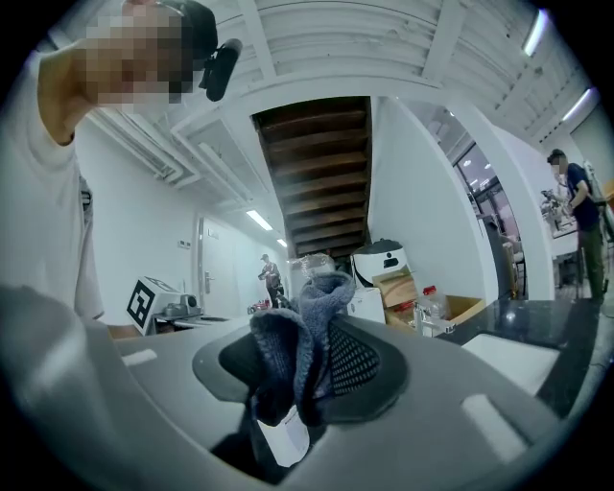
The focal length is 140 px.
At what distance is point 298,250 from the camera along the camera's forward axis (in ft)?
8.276

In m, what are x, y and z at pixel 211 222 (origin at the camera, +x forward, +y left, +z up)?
(2.265, 1.597, 0.339)

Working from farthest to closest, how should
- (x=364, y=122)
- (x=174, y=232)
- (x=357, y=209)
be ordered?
1. (x=357, y=209)
2. (x=174, y=232)
3. (x=364, y=122)

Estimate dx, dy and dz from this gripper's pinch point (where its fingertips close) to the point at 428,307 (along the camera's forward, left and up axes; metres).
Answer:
(0.242, -0.396, -0.153)

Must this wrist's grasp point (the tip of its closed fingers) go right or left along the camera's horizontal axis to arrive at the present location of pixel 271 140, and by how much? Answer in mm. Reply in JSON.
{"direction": "left", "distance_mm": 366}

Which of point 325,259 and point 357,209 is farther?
point 357,209

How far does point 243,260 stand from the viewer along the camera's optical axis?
10.154ft

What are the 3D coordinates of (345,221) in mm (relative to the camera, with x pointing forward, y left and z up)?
(2253, -671, 328)

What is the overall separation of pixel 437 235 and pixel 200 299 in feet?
9.068

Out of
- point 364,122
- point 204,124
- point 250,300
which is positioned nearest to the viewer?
point 204,124

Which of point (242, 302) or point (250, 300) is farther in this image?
point (250, 300)

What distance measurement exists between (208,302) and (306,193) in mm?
2111

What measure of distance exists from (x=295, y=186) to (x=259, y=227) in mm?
2517

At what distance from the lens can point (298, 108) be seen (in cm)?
121.0

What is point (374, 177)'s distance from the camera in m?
1.752

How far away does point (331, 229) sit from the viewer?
2370 millimetres

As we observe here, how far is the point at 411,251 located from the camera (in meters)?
1.297

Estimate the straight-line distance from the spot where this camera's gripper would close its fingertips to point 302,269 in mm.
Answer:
1380

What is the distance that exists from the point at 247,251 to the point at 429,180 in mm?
3508

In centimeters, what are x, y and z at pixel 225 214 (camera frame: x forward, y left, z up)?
(273.7, 158.7, 55.7)

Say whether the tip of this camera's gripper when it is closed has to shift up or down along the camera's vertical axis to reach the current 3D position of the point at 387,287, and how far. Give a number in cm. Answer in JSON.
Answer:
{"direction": "down", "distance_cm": 31.0}

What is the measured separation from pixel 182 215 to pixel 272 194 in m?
1.503

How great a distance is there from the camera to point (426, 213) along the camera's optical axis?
1.018 metres

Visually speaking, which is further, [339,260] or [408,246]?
[339,260]

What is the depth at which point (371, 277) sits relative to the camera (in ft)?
4.144

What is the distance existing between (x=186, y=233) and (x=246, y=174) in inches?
49.39

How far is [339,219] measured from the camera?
2.148 meters
